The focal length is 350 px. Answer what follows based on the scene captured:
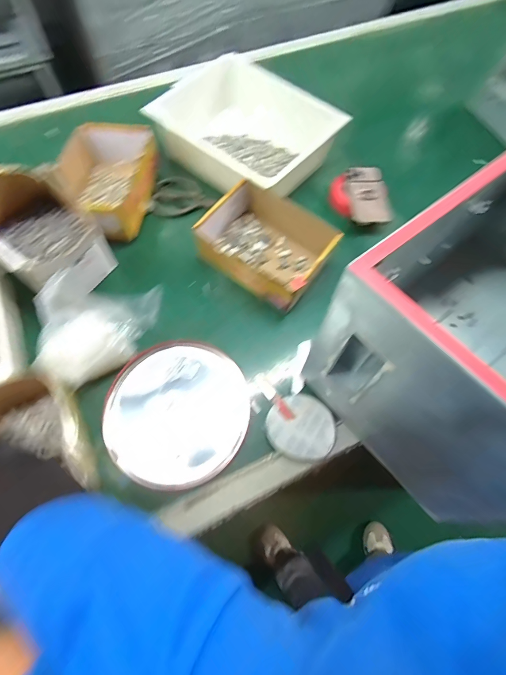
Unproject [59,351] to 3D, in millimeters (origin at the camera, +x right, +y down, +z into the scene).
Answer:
(-313, 23, 549)

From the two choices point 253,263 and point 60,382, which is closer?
point 60,382

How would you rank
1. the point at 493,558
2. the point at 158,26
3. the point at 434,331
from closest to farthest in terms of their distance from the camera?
1. the point at 493,558
2. the point at 434,331
3. the point at 158,26

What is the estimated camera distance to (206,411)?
60.8cm

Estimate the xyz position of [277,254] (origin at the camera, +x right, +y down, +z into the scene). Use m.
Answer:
(0.052, -0.177, 0.730)

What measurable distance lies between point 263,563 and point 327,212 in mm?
1046

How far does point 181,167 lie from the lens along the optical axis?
80.9 centimetres

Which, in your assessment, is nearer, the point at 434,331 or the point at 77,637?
the point at 77,637

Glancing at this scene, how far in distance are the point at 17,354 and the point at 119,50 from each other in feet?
3.040

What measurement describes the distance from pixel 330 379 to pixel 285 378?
104mm

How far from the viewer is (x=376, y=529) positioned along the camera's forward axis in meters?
1.228

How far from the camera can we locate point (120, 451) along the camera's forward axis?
0.557 meters

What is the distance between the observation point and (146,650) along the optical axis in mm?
174

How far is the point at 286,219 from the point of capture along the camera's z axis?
746mm

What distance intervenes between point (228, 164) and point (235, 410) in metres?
0.481

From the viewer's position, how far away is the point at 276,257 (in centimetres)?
72.2

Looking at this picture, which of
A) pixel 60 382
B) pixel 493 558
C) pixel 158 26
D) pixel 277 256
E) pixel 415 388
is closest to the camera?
pixel 493 558

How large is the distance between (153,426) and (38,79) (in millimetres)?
1101

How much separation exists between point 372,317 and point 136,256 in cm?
53.9

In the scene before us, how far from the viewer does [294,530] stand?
44.93 inches

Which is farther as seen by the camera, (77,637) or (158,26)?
(158,26)

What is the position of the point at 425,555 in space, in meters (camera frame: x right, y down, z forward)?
(0.135, 0.170, 0.280)

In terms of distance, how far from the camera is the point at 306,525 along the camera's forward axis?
1149 millimetres
